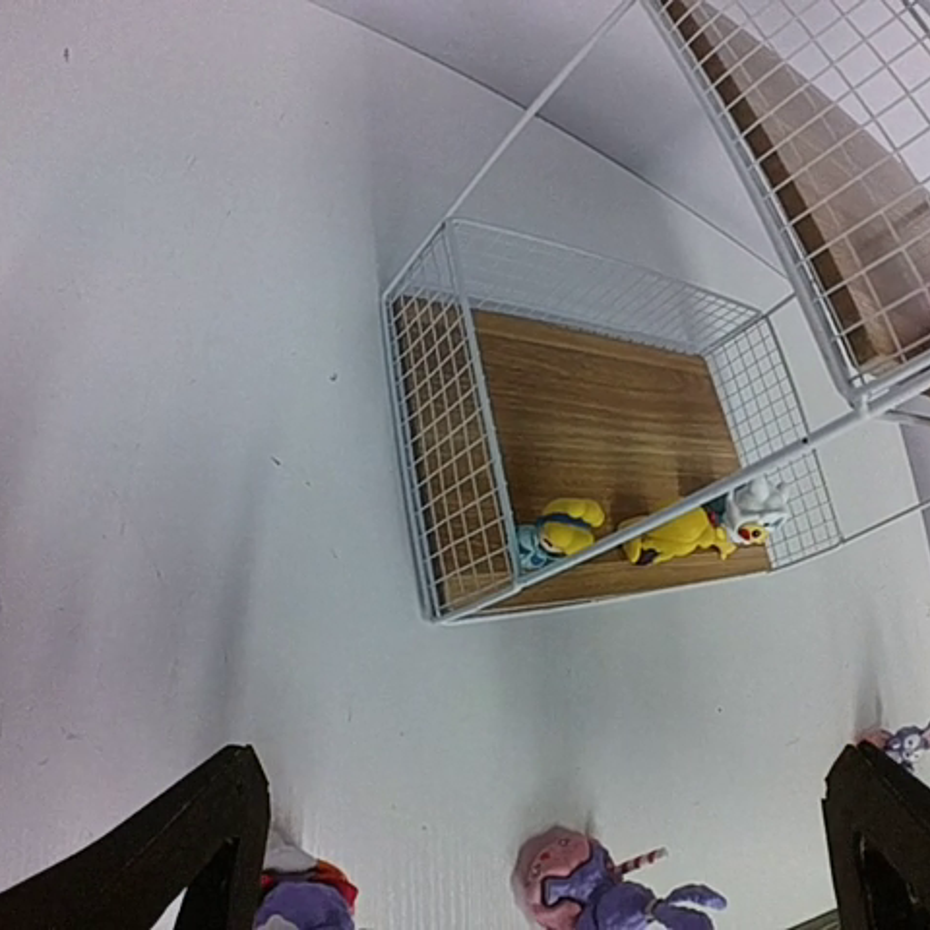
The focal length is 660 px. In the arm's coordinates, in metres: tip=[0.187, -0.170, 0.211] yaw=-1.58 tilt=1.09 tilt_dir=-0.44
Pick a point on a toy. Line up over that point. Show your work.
Toy: at (564, 527)
Spot straight below the gripper: (238, 762)
Error right in the image ~ 0.128 m
Error up in the image ~ 0.125 m
Image right, in the arm's axes = (cos(yaw), sin(yaw)) = (cos(-1.58), sin(-1.58)) = (-0.009, -1.000)
Image up, in the arm's axes = (-sin(yaw), cos(yaw)) = (1.000, -0.009)
Move = error right * image right + error up * image up = 0.128 * (-0.009, -1.000) + 0.125 * (1.000, -0.009) = (0.124, -0.129) m
Target = tip + move = (0.187, -0.170) + (0.124, -0.129) = (0.311, -0.299) m
Length of the move = sqrt(0.124**2 + (-0.129)**2) = 0.179 m
Lined up to begin with (within 0.02 m)? 0.179 >= 0.02, so no
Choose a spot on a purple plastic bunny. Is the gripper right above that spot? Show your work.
Purple plastic bunny: at (617, 905)
Spot straight below the gripper: (238, 762)
Error right in the image ~ 0.170 m
Error up in the image ~ -0.062 m
Image right, in the arm's axes = (cos(yaw), sin(yaw)) = (cos(-1.58), sin(-1.58)) = (-0.009, -1.000)
Image up, in the arm's axes = (-sin(yaw), cos(yaw)) = (1.000, -0.009)
Move = error right * image right + error up * image up = 0.170 * (-0.009, -1.000) + (-0.062) * (1.000, -0.009) = (-0.064, -0.169) m
Target = tip + move = (0.187, -0.170) + (-0.064, -0.169) = (0.123, -0.339) m
Length of the move = sqrt((-0.064)**2 + (-0.169)**2) = 0.181 m
Lined up (within 0.02 m)? 0.181 >= 0.02, so no
